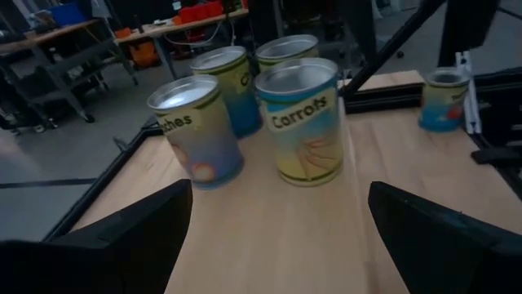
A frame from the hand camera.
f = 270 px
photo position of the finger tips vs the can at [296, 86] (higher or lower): lower
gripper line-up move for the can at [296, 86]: 1.7cm to the right; 3.0cm up
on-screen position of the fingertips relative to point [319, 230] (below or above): above
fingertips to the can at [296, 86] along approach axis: 12.4cm
